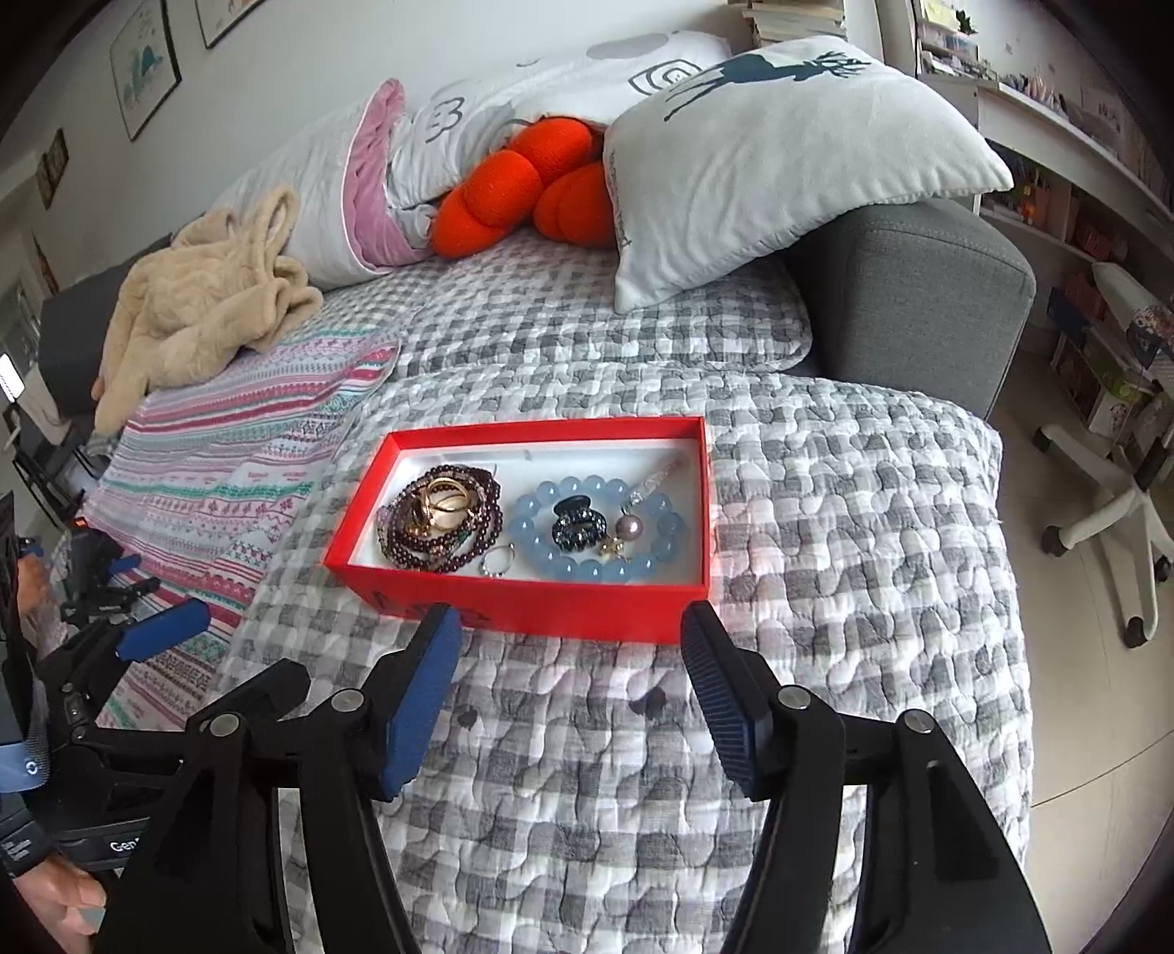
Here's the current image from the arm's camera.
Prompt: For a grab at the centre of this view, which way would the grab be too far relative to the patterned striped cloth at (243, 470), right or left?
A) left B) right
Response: B

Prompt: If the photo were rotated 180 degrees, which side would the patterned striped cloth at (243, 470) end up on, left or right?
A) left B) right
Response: B

